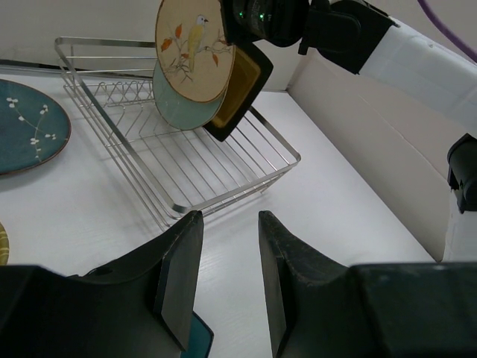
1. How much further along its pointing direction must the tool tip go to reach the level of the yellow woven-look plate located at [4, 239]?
0.085 m
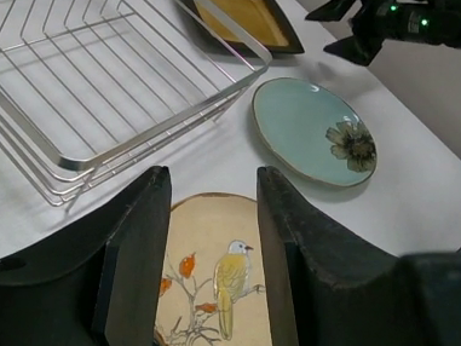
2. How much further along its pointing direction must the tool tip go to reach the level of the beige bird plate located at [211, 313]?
0.055 m
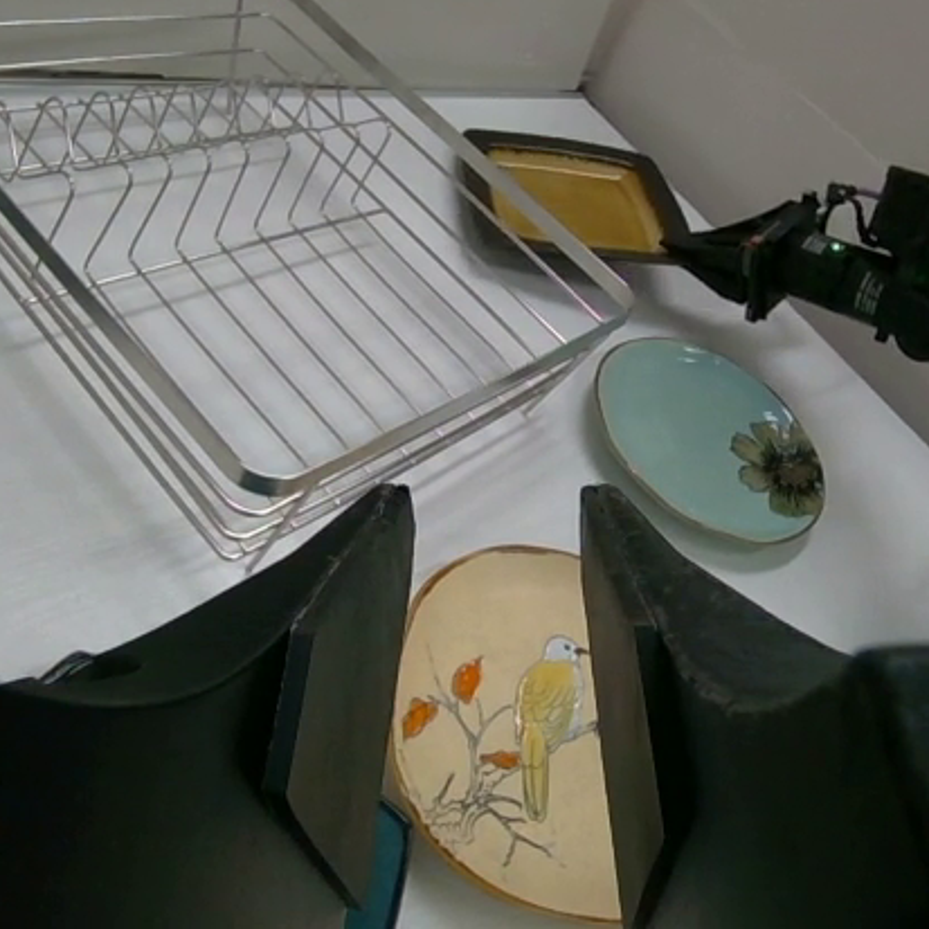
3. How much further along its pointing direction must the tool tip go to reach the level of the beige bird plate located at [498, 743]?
0.063 m
